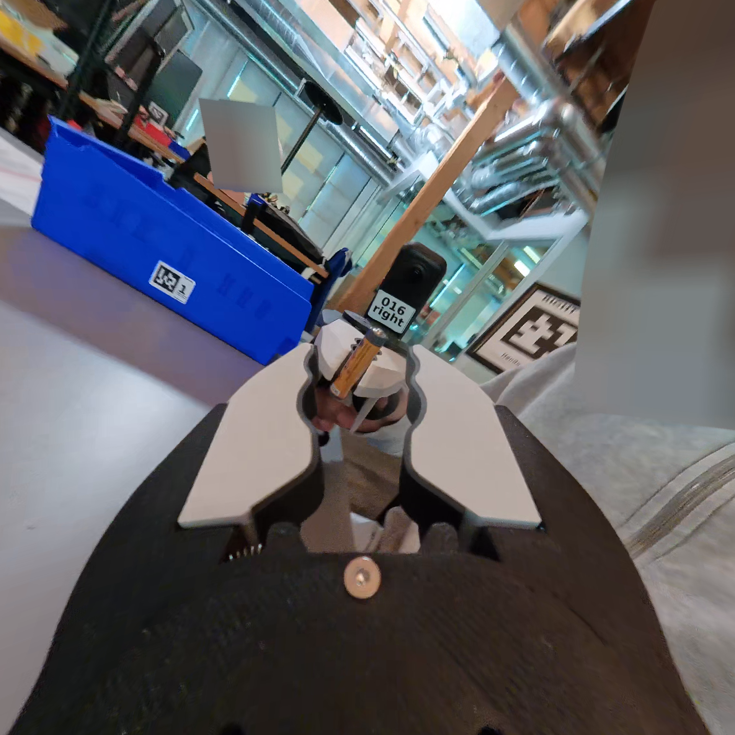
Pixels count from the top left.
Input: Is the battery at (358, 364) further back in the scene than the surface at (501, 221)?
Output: No.
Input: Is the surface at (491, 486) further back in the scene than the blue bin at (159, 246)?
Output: No.
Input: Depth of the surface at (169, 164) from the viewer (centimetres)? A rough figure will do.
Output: 355 cm.
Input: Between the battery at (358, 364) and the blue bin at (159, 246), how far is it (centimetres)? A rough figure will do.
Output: 30 cm.
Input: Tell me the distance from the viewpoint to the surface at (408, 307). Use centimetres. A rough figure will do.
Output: 29 cm.
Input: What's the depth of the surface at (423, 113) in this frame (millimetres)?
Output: 3645 mm.
